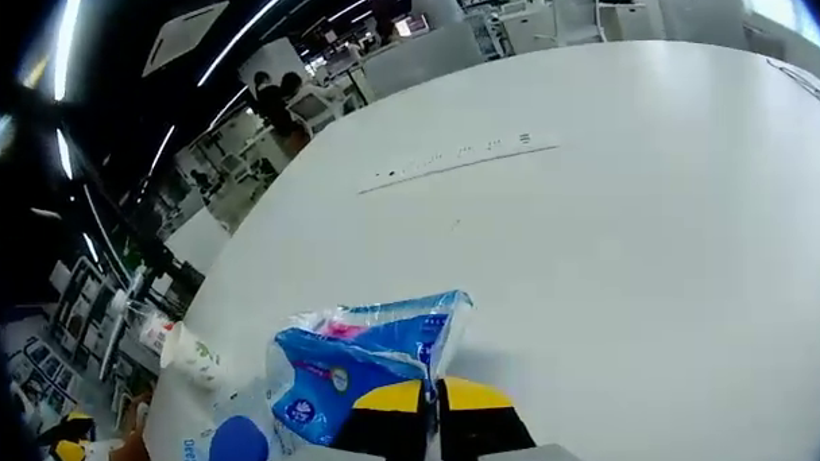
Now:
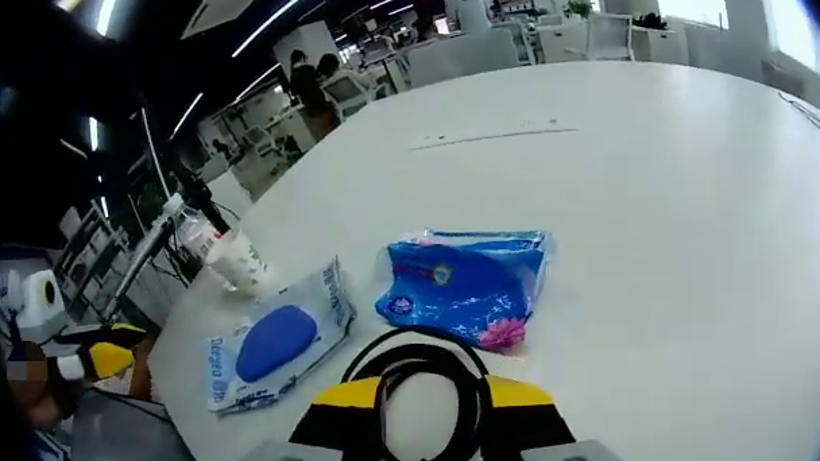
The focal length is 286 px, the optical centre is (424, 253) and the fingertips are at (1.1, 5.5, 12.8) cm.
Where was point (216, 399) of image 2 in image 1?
out of view
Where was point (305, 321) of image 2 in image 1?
[257, 436]
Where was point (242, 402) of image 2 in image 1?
out of view
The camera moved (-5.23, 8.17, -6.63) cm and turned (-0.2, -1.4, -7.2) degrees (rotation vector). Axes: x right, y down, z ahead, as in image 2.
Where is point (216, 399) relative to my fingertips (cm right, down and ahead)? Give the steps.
Same point in image 1: out of view, so can't triangulate
Depth by eye ~ 20.9 cm
Right of the camera ~ -21.7 cm
Down from the camera ~ 15.4 cm
From the fingertips = (right, down, depth) - fingertips = (-21.7, 15.4, 20.9) - (1.1, 5.5, 12.8) = (-22.8, 9.9, 8.1) cm
Between the fingers? no
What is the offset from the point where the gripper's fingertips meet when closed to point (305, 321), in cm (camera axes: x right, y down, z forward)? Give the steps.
Same point in image 1: (257, 436)
Lens distortion: too large to triangulate
Depth by eye ~ 25.3 cm
Right of the camera ~ -11.5 cm
Down from the camera ~ 6.6 cm
From the fingertips = (right, down, depth) - fingertips = (-11.5, 6.6, 25.3) - (1.1, 5.5, 12.8) = (-12.6, 1.1, 12.5) cm
Between the fingers? no
